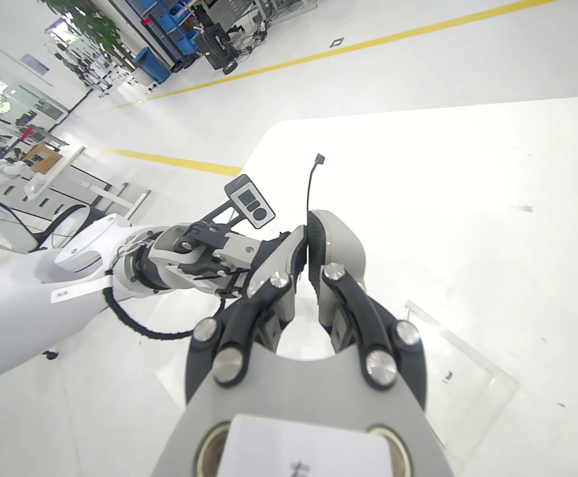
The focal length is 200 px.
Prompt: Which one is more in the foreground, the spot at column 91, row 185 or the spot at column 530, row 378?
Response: the spot at column 530, row 378

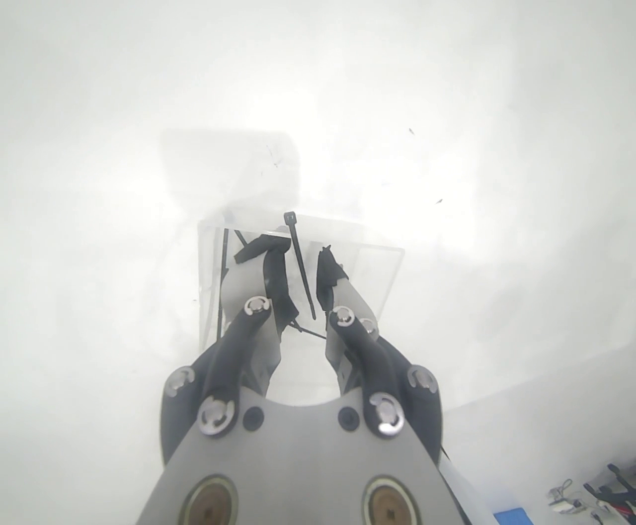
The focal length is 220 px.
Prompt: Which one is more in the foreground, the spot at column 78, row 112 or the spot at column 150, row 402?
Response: the spot at column 78, row 112

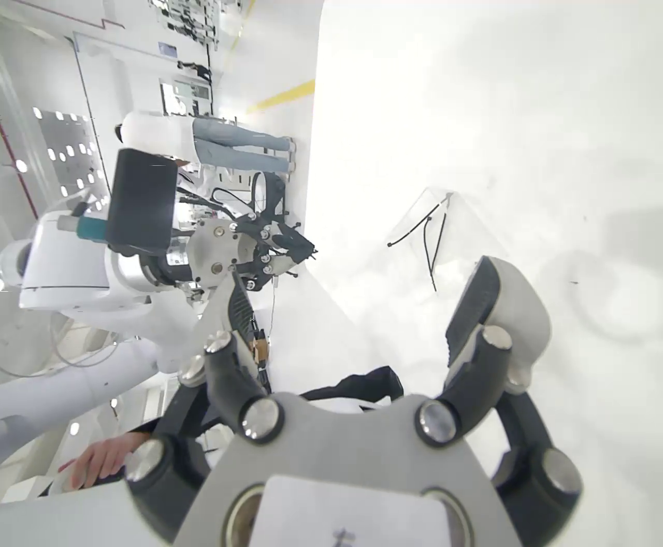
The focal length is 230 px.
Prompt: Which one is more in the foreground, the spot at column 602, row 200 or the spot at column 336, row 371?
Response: the spot at column 602, row 200

